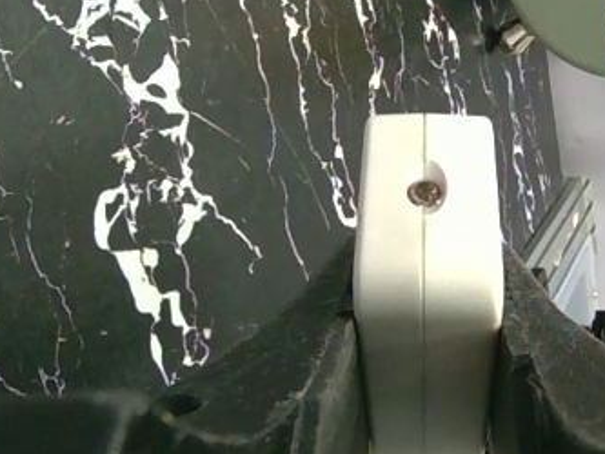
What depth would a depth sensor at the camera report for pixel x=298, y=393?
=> Roughly 8.4 cm.
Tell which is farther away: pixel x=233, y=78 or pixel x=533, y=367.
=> Pixel x=233, y=78 is the more distant one.
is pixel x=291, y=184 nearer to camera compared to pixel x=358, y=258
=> no
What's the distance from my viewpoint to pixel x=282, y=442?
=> I'd estimate 6.4 cm.
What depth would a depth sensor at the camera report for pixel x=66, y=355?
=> Looks like 26.5 cm.
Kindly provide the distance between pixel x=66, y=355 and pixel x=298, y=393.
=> 19.6 cm or so.
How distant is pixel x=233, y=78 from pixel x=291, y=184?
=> My estimate is 6.0 cm.
